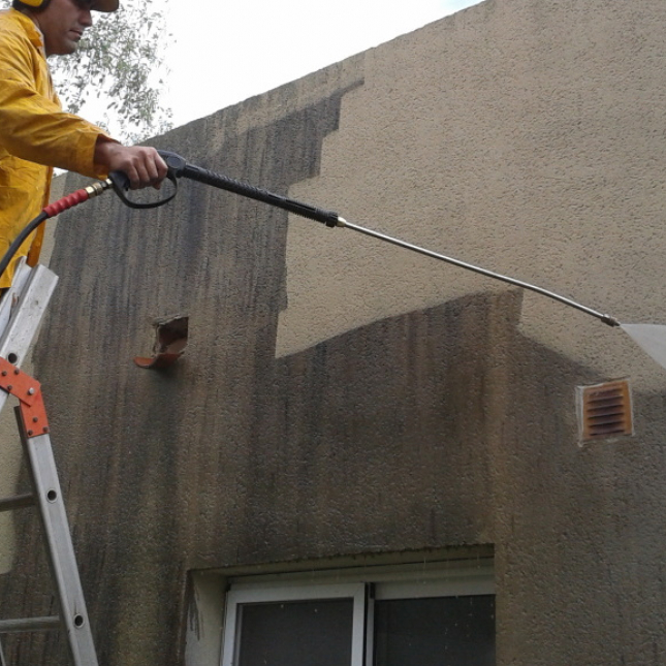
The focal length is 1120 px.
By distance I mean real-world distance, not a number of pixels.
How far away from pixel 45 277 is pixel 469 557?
1539mm

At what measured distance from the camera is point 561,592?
10.2ft

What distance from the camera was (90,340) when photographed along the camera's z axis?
15.9 ft

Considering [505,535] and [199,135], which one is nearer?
[505,535]

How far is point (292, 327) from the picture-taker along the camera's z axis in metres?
4.12

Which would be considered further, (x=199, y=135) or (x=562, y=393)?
(x=199, y=135)

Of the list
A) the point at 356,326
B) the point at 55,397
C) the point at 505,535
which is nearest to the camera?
the point at 505,535

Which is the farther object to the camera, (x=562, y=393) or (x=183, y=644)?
(x=183, y=644)

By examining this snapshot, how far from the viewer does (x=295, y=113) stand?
4.51 m

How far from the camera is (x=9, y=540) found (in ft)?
15.4

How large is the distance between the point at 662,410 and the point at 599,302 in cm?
41

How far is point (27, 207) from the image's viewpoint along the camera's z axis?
3329 millimetres

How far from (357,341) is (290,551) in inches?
29.8

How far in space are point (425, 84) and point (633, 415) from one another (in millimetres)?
1580

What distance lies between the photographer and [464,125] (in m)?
3.90

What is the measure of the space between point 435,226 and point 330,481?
94cm

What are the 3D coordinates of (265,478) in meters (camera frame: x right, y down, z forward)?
(-0.24, 0.51, 3.93)

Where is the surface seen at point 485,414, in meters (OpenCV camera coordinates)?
(0.47, 0.25, 3.45)

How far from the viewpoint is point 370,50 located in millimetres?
4348

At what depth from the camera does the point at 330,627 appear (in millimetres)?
3807

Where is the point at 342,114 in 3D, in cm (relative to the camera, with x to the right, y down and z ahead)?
(4, -85, 434)

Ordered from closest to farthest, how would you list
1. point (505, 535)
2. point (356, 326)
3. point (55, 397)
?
point (505, 535) < point (356, 326) < point (55, 397)

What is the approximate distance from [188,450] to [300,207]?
59.6 inches
